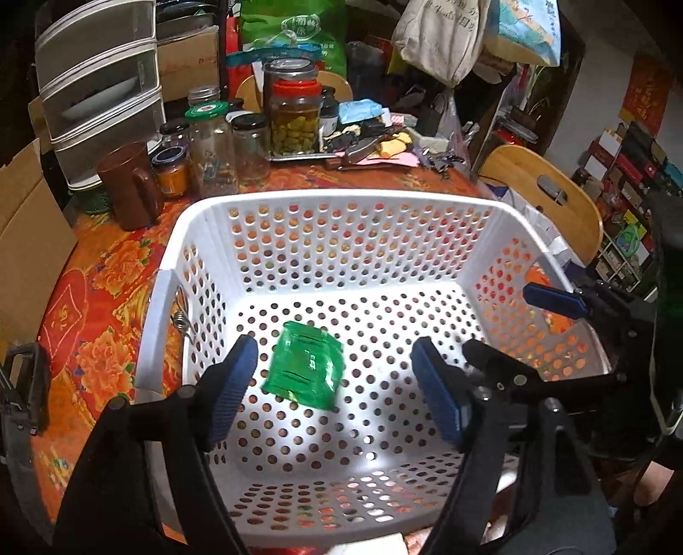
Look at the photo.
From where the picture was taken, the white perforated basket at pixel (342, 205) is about 203 millimetres away.
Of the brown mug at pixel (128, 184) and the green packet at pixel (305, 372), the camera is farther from the brown mug.
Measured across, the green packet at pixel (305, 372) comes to 63 millimetres.
